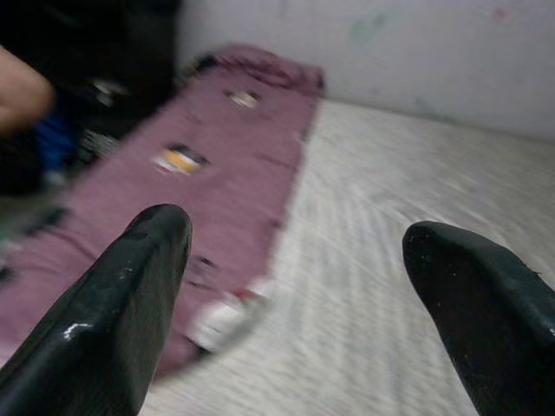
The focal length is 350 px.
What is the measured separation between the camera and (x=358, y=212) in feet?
2.47

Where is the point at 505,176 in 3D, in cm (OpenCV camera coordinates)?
(67.2, -9.6, 102.5)

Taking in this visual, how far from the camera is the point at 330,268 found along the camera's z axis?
1.967 feet

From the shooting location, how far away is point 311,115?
3.728ft

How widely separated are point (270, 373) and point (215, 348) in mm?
75

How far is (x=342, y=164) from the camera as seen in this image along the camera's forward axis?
0.93 meters

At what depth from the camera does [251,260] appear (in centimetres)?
55.0

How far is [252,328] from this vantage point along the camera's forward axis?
0.48m

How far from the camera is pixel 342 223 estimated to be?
0.71 metres

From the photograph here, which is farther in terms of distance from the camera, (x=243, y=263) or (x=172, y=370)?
(x=243, y=263)

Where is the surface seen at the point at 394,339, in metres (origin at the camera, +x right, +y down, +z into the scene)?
(0.165, 0.188, 0.497)

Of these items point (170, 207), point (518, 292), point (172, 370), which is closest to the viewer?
point (518, 292)

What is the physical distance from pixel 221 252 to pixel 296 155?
40.8 centimetres

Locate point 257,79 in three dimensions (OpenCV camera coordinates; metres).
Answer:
(-0.079, -0.488, 1.308)

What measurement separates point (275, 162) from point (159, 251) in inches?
30.46

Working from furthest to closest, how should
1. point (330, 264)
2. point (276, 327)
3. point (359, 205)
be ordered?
point (359, 205), point (330, 264), point (276, 327)

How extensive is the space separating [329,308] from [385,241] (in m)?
0.22

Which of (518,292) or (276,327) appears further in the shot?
(276,327)

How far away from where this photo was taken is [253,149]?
0.87m

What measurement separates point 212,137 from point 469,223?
65.3 cm

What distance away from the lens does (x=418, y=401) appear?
1.401 feet

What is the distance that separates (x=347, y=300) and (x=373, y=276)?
3.18 inches

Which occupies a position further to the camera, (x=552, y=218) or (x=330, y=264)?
(x=552, y=218)
